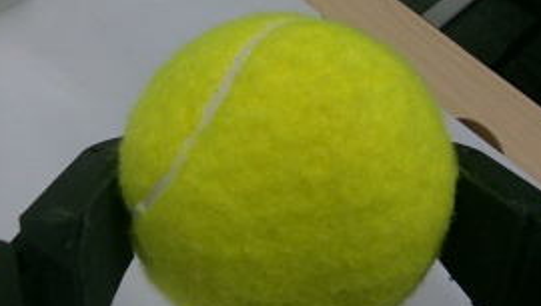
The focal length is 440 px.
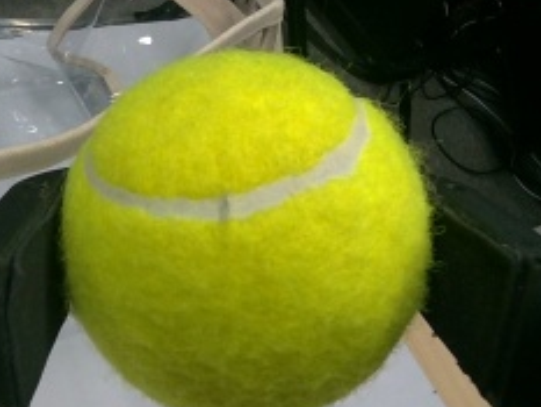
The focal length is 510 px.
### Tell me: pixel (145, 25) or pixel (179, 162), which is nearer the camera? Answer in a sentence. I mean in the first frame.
Of pixel (145, 25) and pixel (179, 162), the camera is closer to pixel (179, 162).

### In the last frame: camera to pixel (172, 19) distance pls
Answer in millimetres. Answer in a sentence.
In camera coordinates, pixel (172, 19) has a depth of 493 mm.

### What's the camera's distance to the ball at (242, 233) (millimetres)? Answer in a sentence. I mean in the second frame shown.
The distance between the lens and the ball at (242, 233) is 66 mm.

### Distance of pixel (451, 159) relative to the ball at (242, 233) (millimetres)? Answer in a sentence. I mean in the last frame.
From the ball at (242, 233) to pixel (451, 159) it is 1658 mm.

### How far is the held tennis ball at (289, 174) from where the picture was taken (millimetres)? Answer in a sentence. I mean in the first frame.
Seen from the camera, the held tennis ball at (289, 174) lies at a depth of 66 mm.

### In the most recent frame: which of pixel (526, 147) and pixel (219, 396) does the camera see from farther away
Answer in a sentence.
Comparing how far pixel (526, 147) and pixel (219, 396) are from the camera, the farther is pixel (526, 147).

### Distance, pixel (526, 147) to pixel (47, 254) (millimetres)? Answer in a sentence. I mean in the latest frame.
A string stretched from pixel (526, 147) to pixel (47, 254) would measure 1893 mm.

